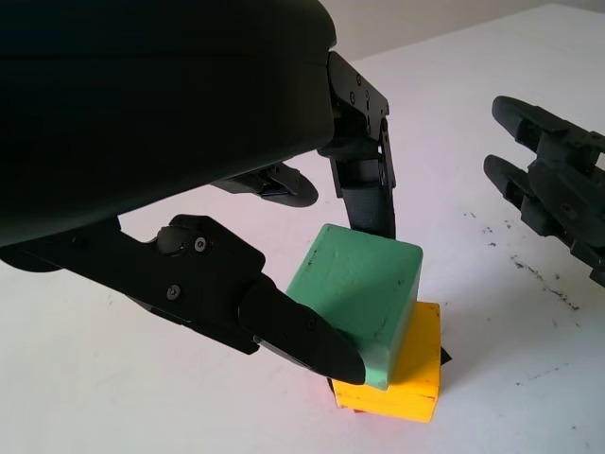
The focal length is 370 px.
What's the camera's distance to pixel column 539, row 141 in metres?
0.268 m.
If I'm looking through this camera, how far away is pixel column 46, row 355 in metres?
0.313 m.
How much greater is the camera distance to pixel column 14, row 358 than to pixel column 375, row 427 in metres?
0.084 m.
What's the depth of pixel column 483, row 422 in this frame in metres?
0.224 m.
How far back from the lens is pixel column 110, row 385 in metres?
0.286 m.
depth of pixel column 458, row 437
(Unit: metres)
0.220 m.
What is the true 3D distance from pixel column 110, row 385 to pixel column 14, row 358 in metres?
0.102 m.
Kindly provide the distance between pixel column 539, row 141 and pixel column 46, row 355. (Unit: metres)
0.429 m.
